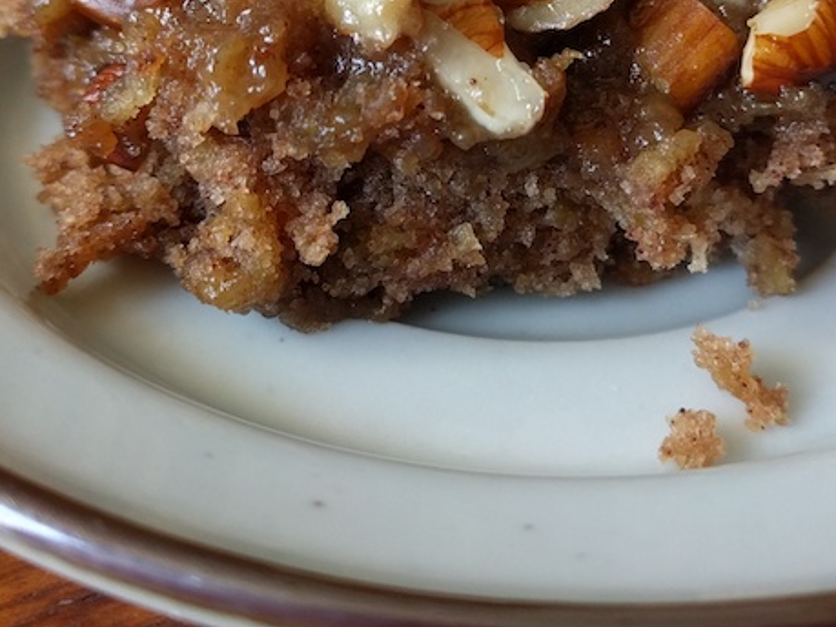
### distance from camera to the cake crumb at column 740, row 378? (Unit: centimeters)
18.2

### How far apart are the cake crumb at column 740, row 378 and the point at column 532, row 225 in real space, point to point? (Unit: centimeters)
2.7

### depth of the chopped almond at column 682, row 42
(Unit: centimeters)
18.7

### the depth at the point at column 532, row 225? (Unit: centimeters)
19.3

### Determine whether the point at column 157, row 44 is positioned at a distance of less than 9 cm from the camera.
nope

### What distance is the point at column 401, row 168 from the camera at? (Unit: centimeters)
18.5

